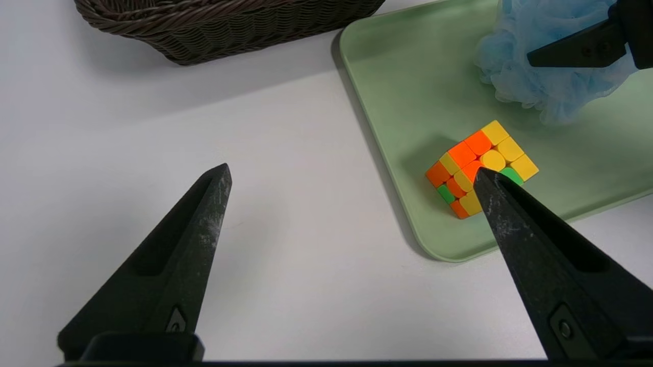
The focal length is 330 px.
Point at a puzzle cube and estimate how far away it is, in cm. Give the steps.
Location: (491, 151)
Opposite edges: (443, 198), (517, 144)
Size in pixels = sqrt((517 - 443)^2 + (198 - 144)^2) = 92 px
Real size: about 7.5 cm
Distance from the camera = focal length * real size / size in pixels = 330 * 7.5 / 92 = 26.9 cm
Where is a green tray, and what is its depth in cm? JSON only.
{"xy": [427, 101], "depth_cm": 34.0}
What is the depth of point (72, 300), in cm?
27.3
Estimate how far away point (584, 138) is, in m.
0.33
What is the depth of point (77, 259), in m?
0.28
